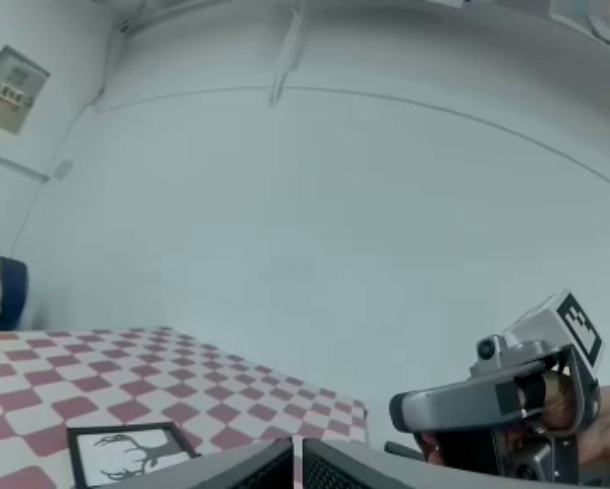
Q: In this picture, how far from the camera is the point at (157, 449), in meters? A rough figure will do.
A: About 0.29 m.
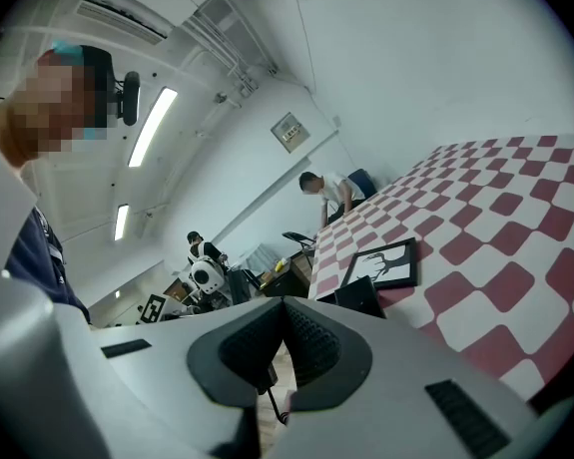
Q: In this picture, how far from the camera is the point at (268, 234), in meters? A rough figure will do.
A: About 3.07 m.
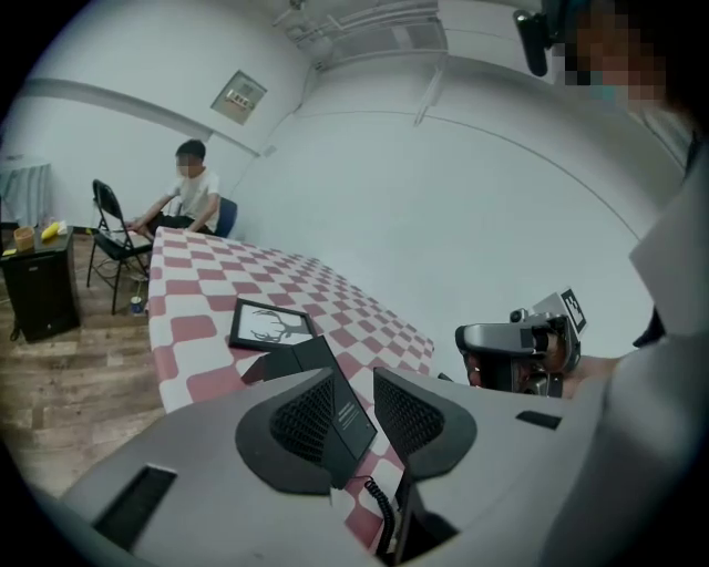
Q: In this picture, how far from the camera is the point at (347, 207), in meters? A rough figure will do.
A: About 1.14 m.
